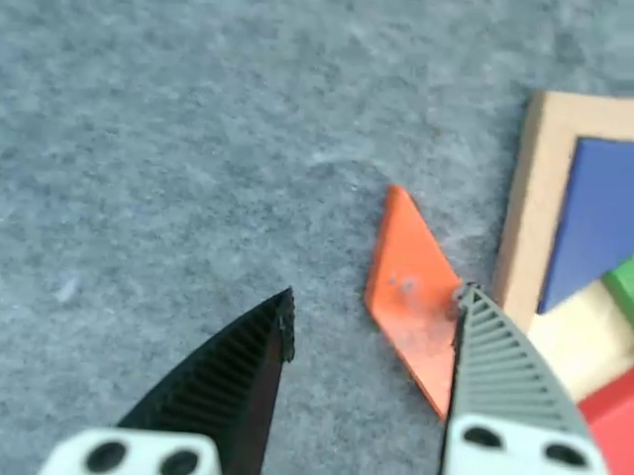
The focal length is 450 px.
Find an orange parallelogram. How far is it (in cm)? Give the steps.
Pixel: (412, 281)
Edge pixels: (379, 325), (457, 278)
Apparent size = √((457 − 379)² + (325 − 278)²) = 91 px
Real size ≈ 2.5 cm
Distance from the camera = focal length × real size / apparent size = 450 × 2.5 / 91 = 12.4 cm
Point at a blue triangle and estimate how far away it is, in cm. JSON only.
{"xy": [595, 232], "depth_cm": 11.8}
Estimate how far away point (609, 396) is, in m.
0.13
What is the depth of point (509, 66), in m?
0.11
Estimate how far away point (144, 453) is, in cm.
7.1
